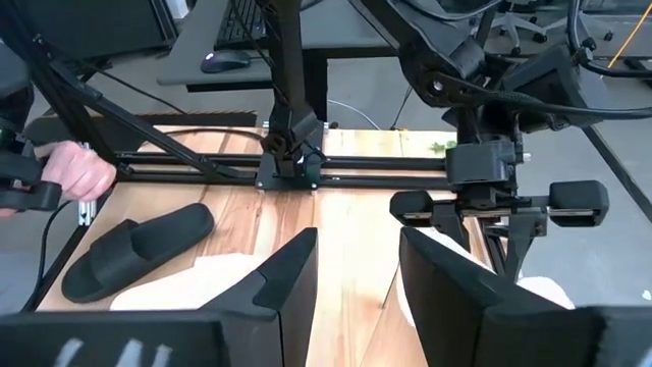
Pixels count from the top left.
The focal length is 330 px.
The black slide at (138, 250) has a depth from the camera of 52.4 centimetres.
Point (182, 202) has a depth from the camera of 65.2 centimetres.
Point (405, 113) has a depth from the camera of 216.8 centimetres.
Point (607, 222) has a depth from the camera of 162.5 centimetres.
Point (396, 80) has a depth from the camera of 244.4 centimetres.
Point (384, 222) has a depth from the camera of 61.9 centimetres.
